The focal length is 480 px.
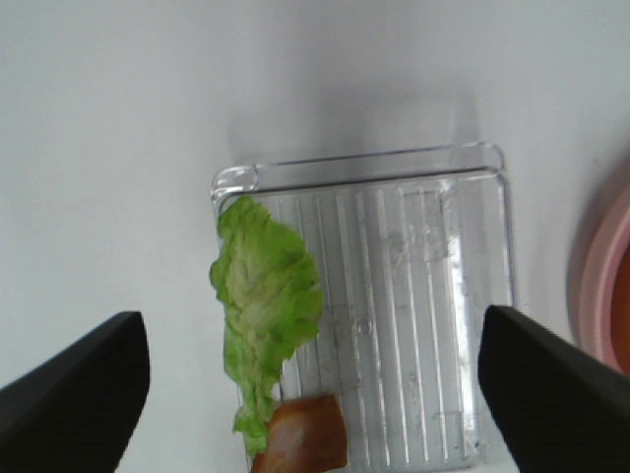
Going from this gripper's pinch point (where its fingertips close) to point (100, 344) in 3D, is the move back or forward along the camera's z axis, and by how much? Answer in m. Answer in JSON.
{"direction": "back", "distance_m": 0.023}

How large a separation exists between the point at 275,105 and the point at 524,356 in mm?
196

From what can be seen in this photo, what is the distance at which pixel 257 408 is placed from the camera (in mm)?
190

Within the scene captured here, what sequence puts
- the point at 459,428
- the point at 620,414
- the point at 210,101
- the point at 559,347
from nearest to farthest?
the point at 620,414 < the point at 559,347 < the point at 210,101 < the point at 459,428

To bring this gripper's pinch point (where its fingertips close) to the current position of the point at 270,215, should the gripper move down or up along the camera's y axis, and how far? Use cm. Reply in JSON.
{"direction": "up", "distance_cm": 3.2}

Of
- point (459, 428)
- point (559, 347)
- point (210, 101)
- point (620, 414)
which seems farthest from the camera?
point (459, 428)

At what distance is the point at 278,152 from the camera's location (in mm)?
264

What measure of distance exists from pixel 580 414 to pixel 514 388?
23 millimetres

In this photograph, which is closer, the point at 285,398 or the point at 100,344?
the point at 100,344

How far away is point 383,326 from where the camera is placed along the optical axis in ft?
0.902

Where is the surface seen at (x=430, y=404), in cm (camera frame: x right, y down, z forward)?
(6.7, 10.9, 28.0)

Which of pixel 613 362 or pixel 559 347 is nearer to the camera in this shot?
pixel 559 347

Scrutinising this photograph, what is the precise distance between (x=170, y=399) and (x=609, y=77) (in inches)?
11.88

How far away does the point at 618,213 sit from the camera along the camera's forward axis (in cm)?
26.0

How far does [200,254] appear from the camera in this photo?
26.6 centimetres

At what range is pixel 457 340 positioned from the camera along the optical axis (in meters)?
0.277

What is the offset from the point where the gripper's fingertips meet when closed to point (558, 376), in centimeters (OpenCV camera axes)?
(4.4, -0.3, -3.3)

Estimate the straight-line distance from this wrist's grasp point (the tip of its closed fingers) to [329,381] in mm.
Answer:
168

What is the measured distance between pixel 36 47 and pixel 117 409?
8.74 inches

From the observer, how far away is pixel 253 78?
261 mm

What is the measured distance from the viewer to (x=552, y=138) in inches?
10.71

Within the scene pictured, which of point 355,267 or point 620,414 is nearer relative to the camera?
point 620,414

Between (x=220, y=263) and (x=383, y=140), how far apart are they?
0.413 ft

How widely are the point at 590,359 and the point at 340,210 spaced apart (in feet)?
0.603

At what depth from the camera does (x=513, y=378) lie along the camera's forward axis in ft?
0.343

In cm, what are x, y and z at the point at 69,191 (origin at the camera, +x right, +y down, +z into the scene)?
(-12.9, -1.2, 25.9)

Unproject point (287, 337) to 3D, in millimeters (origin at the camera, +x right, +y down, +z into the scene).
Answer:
(-14, 67, 265)
